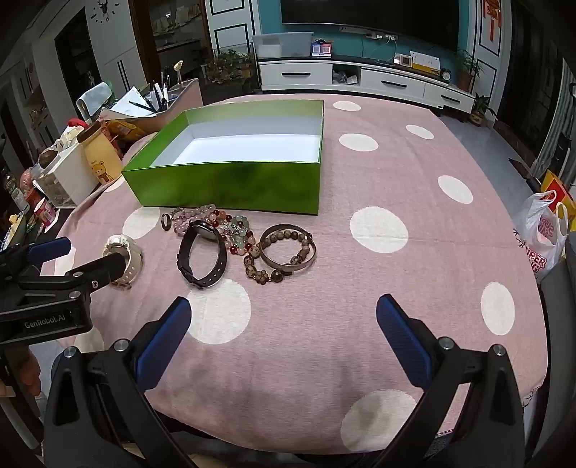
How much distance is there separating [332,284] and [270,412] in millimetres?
132

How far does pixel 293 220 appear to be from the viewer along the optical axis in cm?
26.0

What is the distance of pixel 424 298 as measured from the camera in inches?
7.28

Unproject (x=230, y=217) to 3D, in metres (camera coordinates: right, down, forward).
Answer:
(-0.066, -0.020, 0.266)

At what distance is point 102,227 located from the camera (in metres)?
0.284

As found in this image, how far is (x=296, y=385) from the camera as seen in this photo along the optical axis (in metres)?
0.152

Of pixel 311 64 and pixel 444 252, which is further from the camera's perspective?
pixel 311 64

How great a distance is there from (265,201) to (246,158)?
0.129 meters

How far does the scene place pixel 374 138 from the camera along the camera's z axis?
372mm

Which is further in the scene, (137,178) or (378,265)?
(137,178)

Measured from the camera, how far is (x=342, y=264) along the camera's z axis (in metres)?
0.220

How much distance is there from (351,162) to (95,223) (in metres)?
0.456

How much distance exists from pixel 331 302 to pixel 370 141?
312 millimetres

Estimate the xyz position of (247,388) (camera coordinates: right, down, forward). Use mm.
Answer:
(-32, 130, 151)

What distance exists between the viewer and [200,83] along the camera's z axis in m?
2.590

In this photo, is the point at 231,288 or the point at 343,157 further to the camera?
the point at 343,157

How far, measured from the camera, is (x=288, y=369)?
0.161 meters

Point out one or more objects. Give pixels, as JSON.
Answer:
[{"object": "brown wooden-bead bracelet", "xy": [263, 270]}, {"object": "dark bangle", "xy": [288, 250]}]
